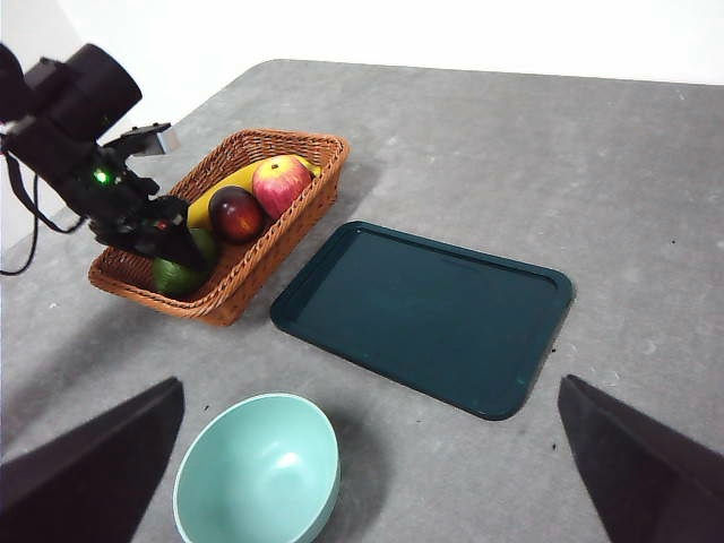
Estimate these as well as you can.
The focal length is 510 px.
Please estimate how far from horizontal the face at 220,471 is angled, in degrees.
64
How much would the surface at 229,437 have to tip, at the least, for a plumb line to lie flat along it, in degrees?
19
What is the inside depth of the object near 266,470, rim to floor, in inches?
2.0
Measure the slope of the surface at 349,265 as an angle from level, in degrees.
0
